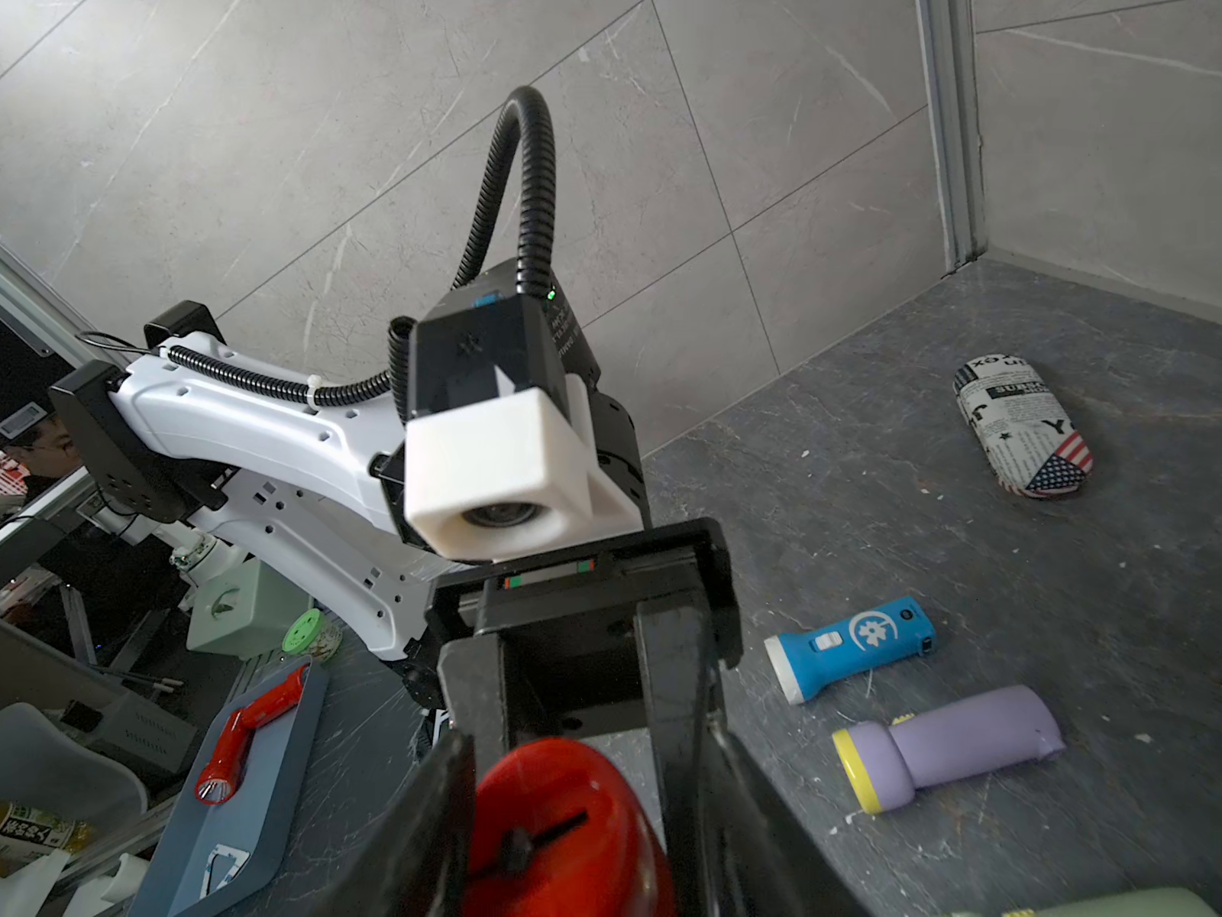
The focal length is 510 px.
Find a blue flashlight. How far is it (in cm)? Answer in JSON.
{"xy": [850, 646], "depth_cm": 38.0}
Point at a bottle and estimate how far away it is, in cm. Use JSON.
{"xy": [10, 830], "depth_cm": 78.4}
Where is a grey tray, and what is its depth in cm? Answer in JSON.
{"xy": [279, 762], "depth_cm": 59.1}
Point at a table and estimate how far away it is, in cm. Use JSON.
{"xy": [1081, 636], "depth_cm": 34.1}
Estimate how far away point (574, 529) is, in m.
0.106
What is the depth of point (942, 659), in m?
0.374
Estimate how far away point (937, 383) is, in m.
0.549
